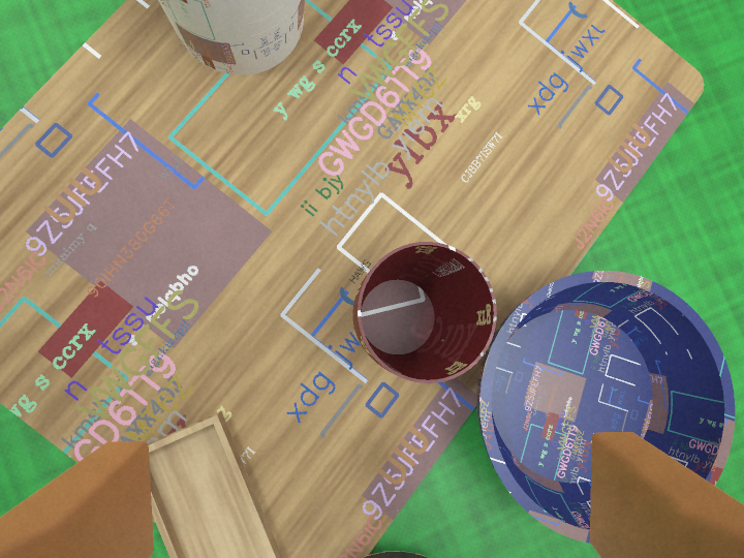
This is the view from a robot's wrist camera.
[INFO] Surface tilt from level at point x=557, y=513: 77 deg
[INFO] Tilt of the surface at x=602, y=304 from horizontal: 68 deg
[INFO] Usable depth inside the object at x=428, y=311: 7cm
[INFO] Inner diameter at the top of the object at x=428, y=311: 5cm
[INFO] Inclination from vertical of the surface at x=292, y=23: 3 deg
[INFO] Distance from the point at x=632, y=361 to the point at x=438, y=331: 10cm
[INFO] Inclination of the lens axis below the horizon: 82 deg
